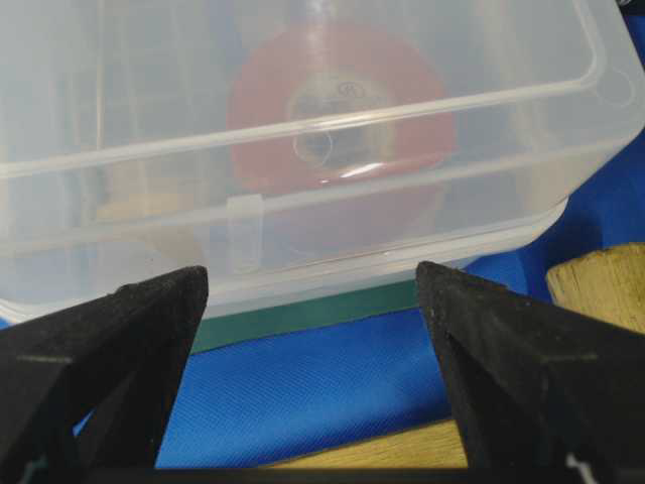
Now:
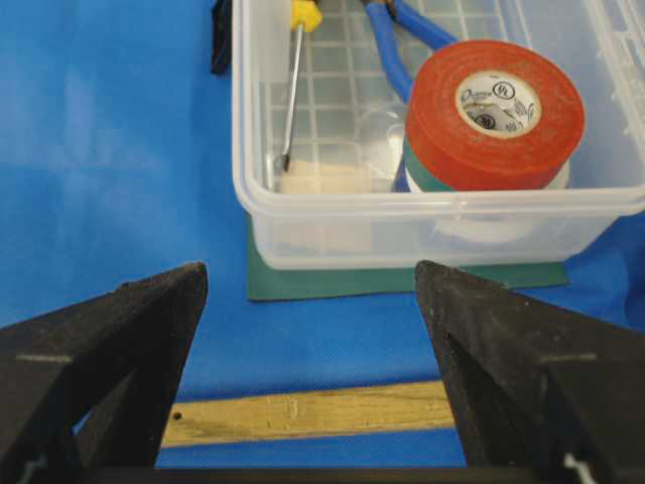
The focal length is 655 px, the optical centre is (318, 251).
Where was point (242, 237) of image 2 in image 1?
hidden
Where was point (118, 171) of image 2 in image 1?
out of view
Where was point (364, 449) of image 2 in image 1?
out of view
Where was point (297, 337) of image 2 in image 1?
hidden
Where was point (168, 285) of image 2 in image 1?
on the gripper
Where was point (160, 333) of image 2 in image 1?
on the gripper
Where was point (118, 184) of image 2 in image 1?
out of view
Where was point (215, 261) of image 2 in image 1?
hidden
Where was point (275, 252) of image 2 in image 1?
hidden
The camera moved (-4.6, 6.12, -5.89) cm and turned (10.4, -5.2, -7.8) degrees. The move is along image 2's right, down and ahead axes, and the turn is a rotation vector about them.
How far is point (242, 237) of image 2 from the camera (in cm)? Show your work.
Same point in image 1: hidden, so can't triangulate
Depth by eye ~ 34.2 cm
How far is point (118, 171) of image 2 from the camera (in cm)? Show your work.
Same point in image 1: out of view, so can't triangulate
Depth by eye ~ 35.8 cm
